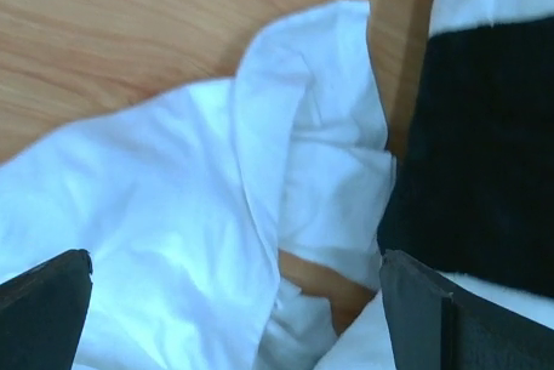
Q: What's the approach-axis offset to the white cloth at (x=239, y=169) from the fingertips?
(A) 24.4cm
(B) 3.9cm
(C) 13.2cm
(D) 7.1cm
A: (C)
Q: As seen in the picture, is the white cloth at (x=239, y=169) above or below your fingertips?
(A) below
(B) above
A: (B)
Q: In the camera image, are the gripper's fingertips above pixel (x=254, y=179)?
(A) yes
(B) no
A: (B)
